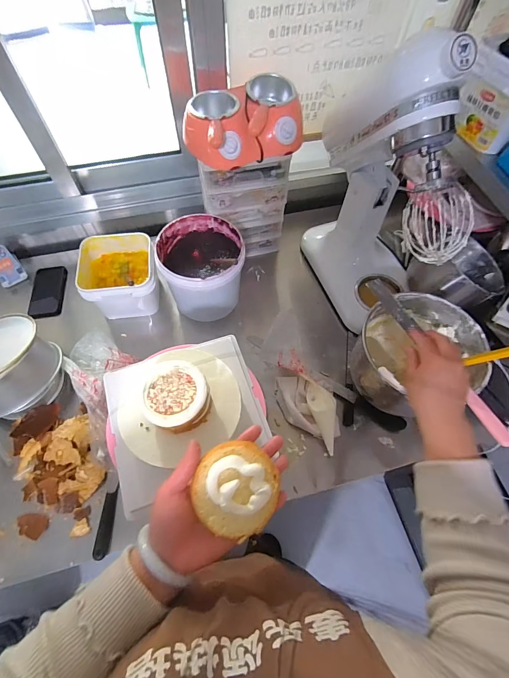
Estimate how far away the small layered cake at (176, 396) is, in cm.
50.0
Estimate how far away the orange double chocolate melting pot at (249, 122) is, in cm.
65.3
